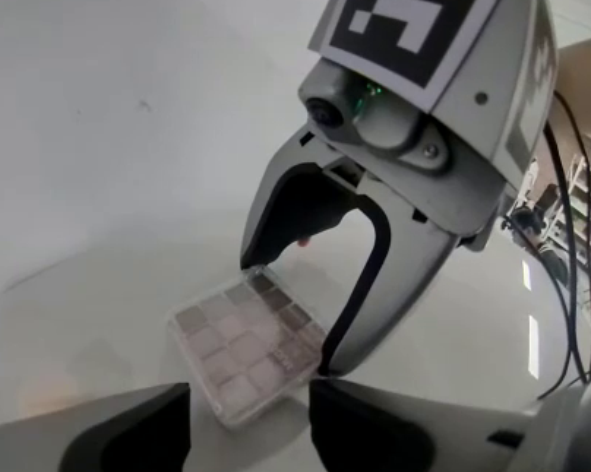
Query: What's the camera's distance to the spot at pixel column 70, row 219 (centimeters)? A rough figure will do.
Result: 14 cm
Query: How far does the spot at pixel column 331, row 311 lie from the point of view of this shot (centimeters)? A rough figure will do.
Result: 16 cm
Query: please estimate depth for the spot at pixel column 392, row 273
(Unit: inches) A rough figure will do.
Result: 4 in
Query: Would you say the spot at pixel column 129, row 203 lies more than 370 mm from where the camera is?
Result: No
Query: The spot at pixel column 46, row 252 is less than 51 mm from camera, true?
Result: No
